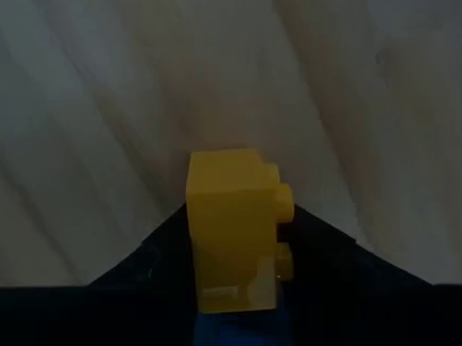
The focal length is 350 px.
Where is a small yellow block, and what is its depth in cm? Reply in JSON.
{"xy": [240, 201], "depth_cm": 8.0}
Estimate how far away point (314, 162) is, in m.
0.104
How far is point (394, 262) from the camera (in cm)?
11.3
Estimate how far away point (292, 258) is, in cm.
8.4
